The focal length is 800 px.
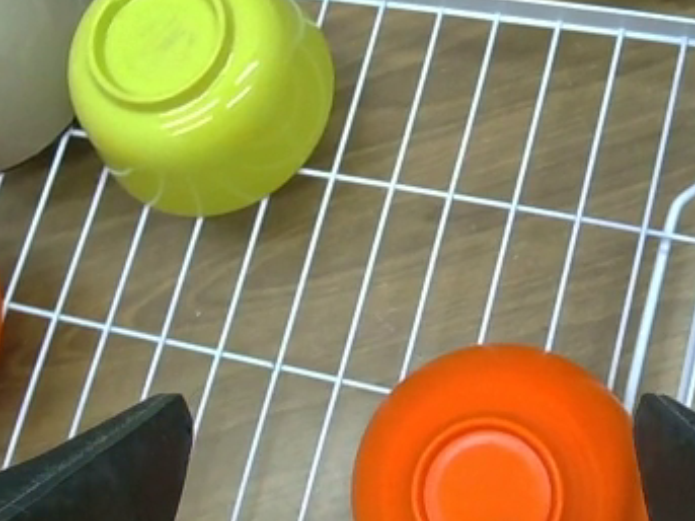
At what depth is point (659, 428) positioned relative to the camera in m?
0.127

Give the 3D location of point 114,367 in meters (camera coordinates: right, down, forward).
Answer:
(-0.112, 0.053, 0.398)

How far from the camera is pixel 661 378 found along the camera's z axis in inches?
13.01

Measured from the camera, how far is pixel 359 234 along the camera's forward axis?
1.261ft

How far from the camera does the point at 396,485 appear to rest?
25.2 cm

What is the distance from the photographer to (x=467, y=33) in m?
0.399

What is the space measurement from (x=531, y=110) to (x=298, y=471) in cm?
20.2

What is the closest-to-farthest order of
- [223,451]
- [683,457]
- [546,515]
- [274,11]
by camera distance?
[683,457]
[546,515]
[274,11]
[223,451]

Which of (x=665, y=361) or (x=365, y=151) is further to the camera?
(x=365, y=151)

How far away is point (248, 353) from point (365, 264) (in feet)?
0.229

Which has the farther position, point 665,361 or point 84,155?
point 84,155

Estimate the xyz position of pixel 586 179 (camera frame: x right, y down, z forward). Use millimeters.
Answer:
(108, -37, 351)

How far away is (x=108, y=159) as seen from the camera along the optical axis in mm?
344

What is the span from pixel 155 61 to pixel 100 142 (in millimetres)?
41

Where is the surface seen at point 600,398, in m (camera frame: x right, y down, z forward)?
(0.086, 0.047, 0.260)

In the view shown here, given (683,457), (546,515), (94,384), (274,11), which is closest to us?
(683,457)

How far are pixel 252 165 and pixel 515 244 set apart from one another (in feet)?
0.405

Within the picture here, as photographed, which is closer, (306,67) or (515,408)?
(515,408)

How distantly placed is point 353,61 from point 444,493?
0.242 metres

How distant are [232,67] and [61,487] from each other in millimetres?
237

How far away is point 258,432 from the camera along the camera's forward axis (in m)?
0.367

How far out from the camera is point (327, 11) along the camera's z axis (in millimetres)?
423

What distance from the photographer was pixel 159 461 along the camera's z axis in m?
0.139
